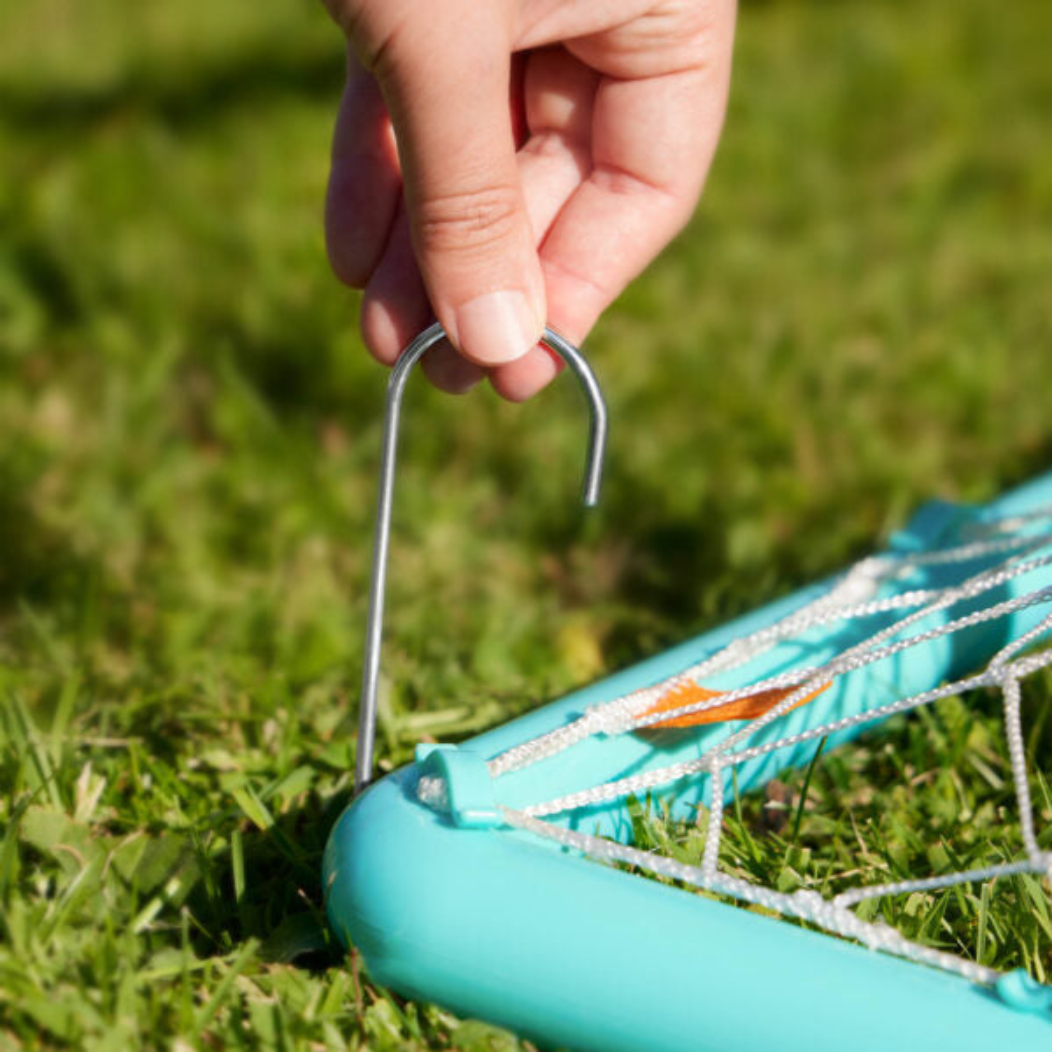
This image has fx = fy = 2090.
Prompt: Does the metal tent stake located at (x=386, y=516) measure wider than 1 inch across? (yes/no)
Response: yes

